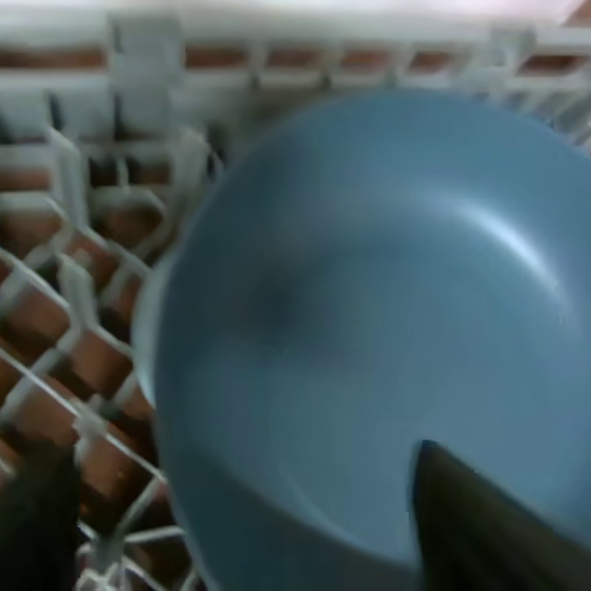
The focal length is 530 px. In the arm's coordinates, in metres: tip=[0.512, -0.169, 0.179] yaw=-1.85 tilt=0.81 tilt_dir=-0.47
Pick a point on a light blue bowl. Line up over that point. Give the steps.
Light blue bowl: at (432, 288)
Spot straight below the gripper: (162, 493)
Offset right in the picture: about 0.101 m
Offset up in the picture: about 0.079 m
Picture right, in the arm's axes = (cos(yaw), sin(yaw)) = (cos(-1.85), sin(-1.85)) = (-0.276, -0.961)
Picture up, in the arm's axes = (-sin(yaw), cos(yaw)) = (0.961, -0.276)
Move = offset right * picture right + offset up * picture up = 0.101 * (-0.276, -0.961) + 0.079 * (0.961, -0.276) = (0.048, -0.119) m
Target = tip + move = (0.512, -0.169) + (0.048, -0.119) = (0.560, -0.288) m
Distance to move = sqrt(0.048^2 + (-0.119)^2) = 0.128 m
Lined up already (within 0.02 m)? 0.128 >= 0.02, so no
